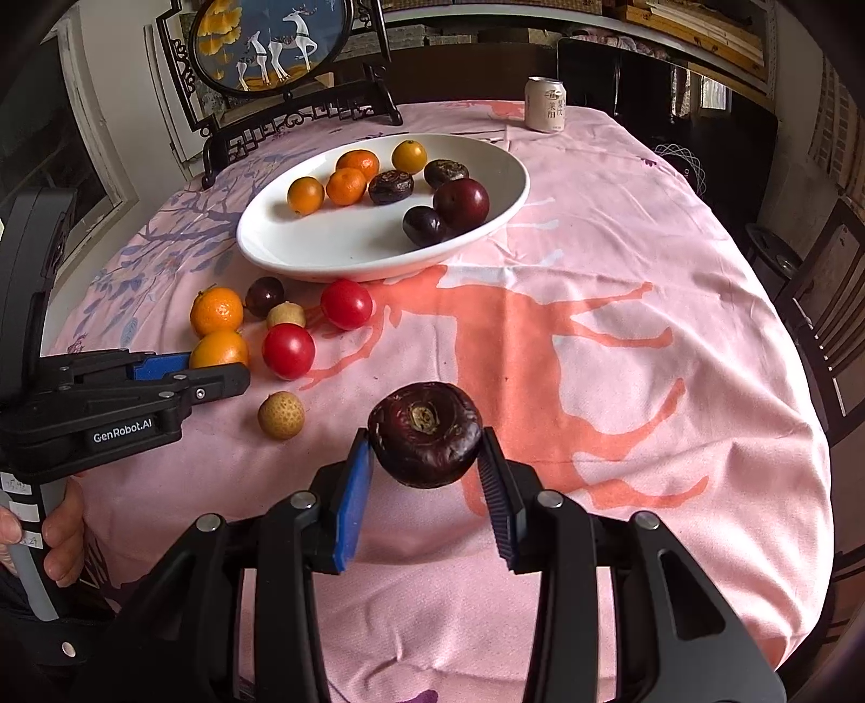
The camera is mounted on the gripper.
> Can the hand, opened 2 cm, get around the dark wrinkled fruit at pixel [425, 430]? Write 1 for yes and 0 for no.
0
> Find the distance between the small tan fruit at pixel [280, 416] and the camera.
0.145 m from the camera.
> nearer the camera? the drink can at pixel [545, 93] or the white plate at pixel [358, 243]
It looks like the white plate is nearer.
